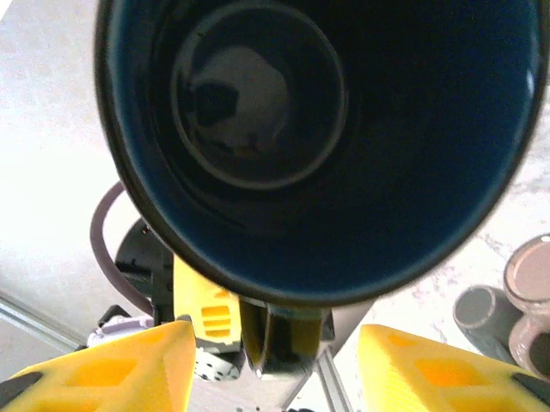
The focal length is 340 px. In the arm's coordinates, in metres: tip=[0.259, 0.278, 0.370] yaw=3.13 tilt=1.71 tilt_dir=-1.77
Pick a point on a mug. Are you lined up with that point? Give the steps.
Mug: at (528, 268)
Spot straight below the gripper: (278, 339)
Error right in the picture ≈ 0.089 m
Error up in the picture ≈ 0.216 m
Picture right, in the arm's axes = (cos(yaw), sin(yaw)) = (cos(3.13), sin(3.13)) = (-1.000, 0.012)
Picture up, in the arm's axes = (-sin(yaw), cos(yaw)) = (-0.012, -1.000)
Move = error right × picture right + error up × picture up = 0.089 × (-1.000, 0.012) + 0.216 × (-0.012, -1.000) = (-0.092, -0.215) m
New position = tip + move = (0.259, 0.278) + (-0.092, -0.215) = (0.167, 0.063) m
Distance to move = √((-0.092)² + (-0.215)²) = 0.234 m
Lined up (within 0.02 m)? 0.234 ≥ 0.02, so no
